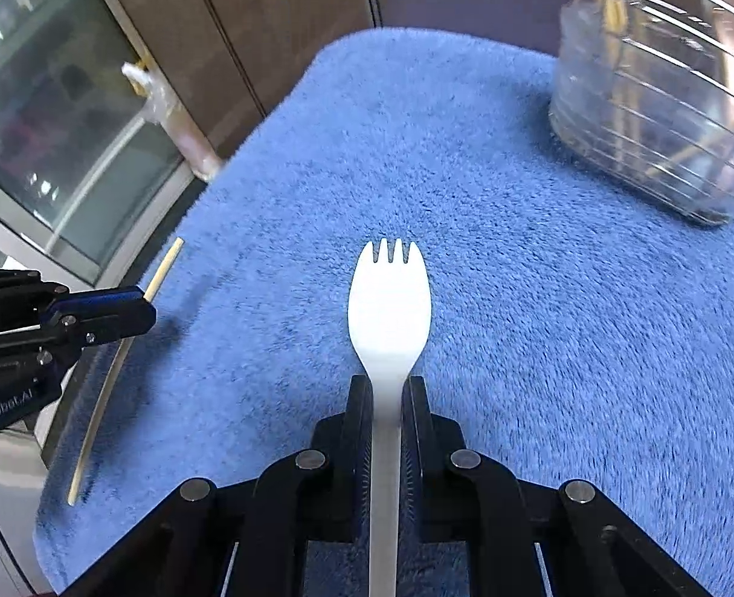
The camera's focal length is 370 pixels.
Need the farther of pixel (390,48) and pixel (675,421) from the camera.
pixel (390,48)
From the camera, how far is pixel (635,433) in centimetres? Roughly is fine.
13
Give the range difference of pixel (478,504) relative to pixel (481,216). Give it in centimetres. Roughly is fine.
-13
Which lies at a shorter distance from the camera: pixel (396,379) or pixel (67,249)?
pixel (396,379)
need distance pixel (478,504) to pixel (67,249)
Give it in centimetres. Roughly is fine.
104
